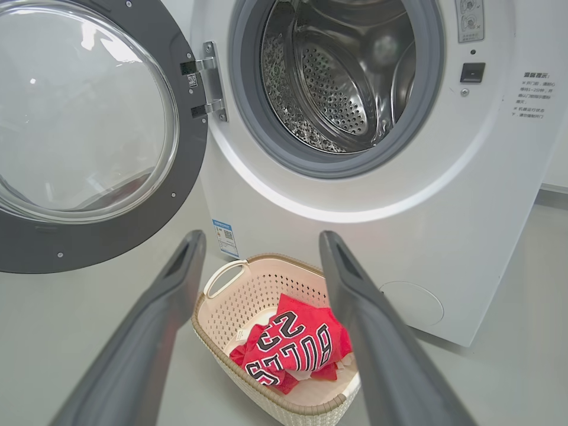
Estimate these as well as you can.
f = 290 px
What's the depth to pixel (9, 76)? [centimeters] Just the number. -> 29.5
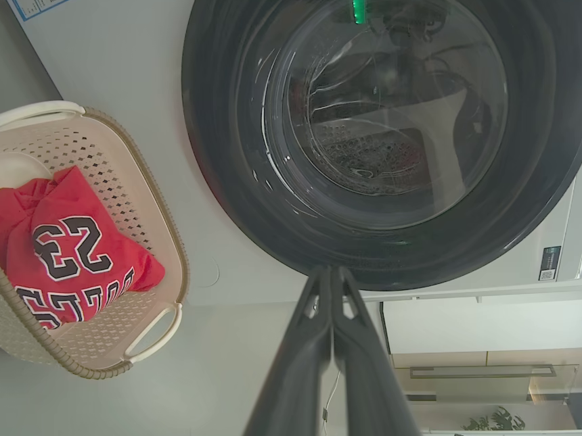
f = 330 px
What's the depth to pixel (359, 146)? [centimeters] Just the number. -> 47.7
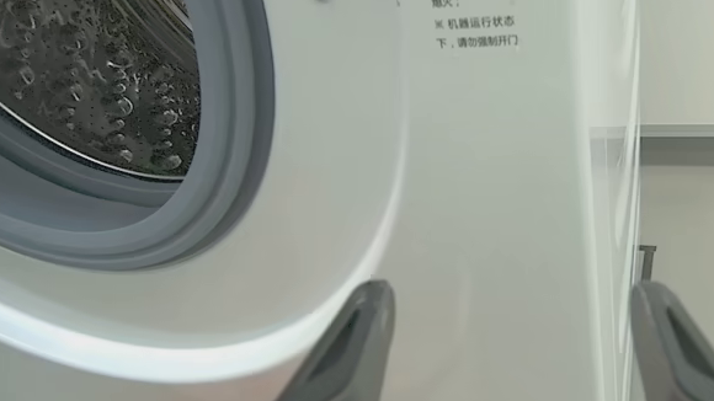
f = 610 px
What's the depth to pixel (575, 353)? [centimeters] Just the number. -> 26.9
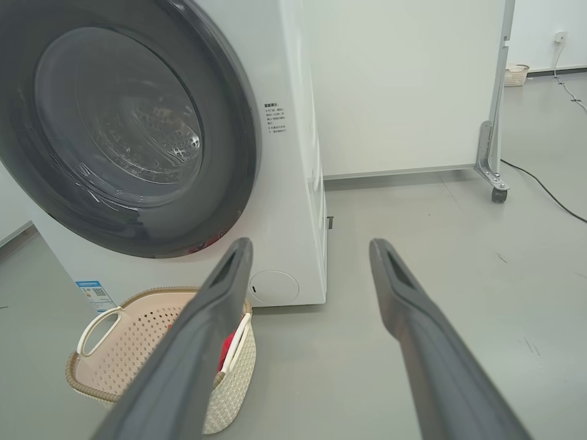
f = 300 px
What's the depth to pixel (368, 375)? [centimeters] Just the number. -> 53.2
